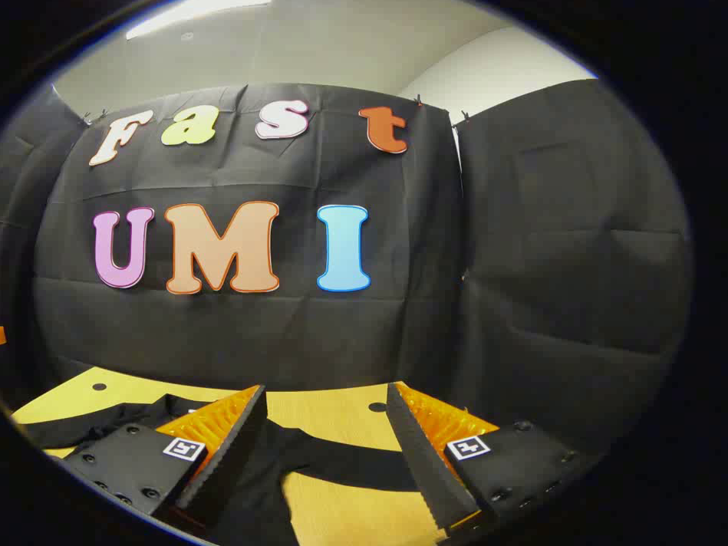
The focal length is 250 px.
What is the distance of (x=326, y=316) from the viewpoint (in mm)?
748

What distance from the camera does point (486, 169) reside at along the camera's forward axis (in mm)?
907

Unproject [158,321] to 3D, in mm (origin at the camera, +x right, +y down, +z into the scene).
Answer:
(-622, 156, 570)

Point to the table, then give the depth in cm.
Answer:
(328, 409), 57.1 cm

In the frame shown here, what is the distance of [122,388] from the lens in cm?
37.6

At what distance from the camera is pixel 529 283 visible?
0.738 m

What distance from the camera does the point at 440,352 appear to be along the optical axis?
0.916 meters

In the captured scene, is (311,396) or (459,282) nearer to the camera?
(311,396)

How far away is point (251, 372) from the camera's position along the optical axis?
660 mm

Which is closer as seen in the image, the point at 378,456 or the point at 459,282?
the point at 378,456

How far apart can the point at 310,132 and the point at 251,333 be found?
807 millimetres

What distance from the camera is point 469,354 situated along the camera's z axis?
2.976ft

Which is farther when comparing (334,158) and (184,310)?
(334,158)

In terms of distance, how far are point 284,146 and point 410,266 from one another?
2.108 ft

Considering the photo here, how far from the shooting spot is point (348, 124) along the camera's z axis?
2.691 ft

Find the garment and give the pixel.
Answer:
(252, 486)

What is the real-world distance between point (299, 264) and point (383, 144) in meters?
0.616

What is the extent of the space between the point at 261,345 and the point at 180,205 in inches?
22.57

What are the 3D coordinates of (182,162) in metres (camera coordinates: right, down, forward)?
(-0.598, -0.466, 0.630)
